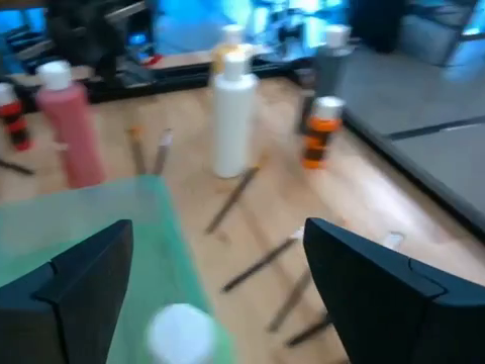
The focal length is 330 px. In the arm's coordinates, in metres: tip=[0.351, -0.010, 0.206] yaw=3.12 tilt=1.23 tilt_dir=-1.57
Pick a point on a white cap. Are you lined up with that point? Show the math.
White cap: pixel (182, 329)
Spot straight below the gripper: below the picture
Offset right in the picture ≈ -0.019 m
Offset up in the picture ≈ -0.006 m (measured parallel to the ground, though from here the point appears above the landing spot)
Picture right, in the arm's axes = (cos(yaw), sin(yaw)) = (cos(3.12), sin(3.12)) = (-1.000, 0.022)
Picture up, in the arm's axes = (-sin(yaw), cos(yaw)) = (-0.022, -1.000)
Move = offset right × picture right + offset up × picture up = -0.019 × (-1.000, 0.022) + (-0.006) × (-0.022, -1.000) = (0.019, 0.006) m
Target = tip + move = (0.351, -0.010) + (0.019, 0.006) = (0.370, -0.004) m
Distance to move = √(0.019² + 0.006²) = 0.01992 m
Lined up (within 0.02 m)? 0.01992 < 0.02, so yes
